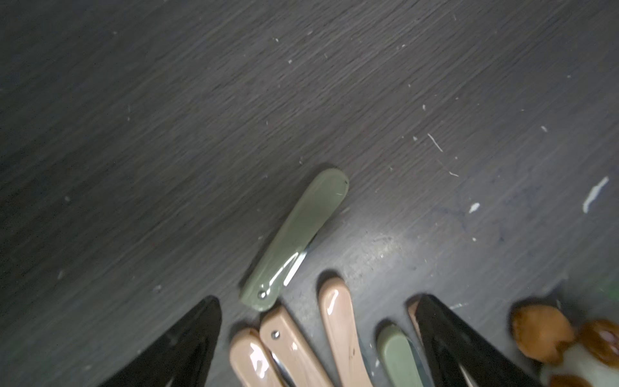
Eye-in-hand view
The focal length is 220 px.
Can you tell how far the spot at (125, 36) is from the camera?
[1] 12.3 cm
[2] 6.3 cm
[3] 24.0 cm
1
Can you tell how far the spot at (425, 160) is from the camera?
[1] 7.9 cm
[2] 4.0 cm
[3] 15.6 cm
3
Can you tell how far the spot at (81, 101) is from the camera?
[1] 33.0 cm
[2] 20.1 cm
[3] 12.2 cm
3
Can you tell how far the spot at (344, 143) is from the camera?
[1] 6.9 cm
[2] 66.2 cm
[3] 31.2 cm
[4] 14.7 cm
4
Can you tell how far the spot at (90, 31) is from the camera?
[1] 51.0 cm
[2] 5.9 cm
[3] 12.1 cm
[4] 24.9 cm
3
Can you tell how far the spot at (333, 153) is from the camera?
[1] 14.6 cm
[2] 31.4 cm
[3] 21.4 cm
1
